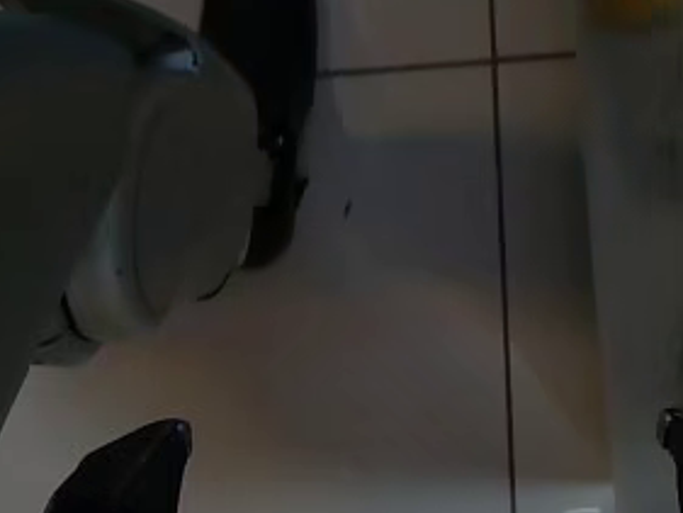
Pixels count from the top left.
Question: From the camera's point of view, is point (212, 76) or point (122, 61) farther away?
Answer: Point (212, 76).

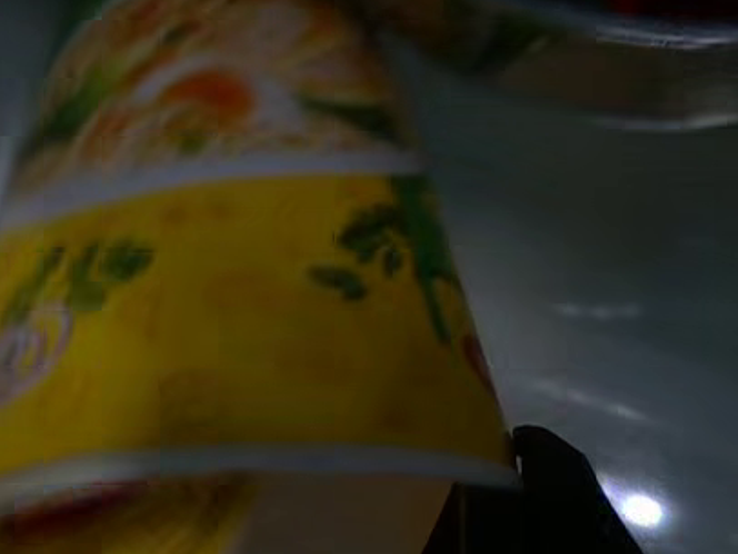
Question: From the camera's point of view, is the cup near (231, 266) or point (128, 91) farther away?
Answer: Point (128, 91).

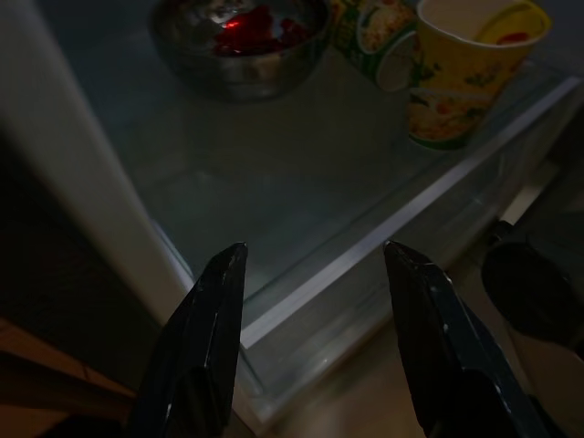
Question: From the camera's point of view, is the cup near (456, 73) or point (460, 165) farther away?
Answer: Point (460, 165).

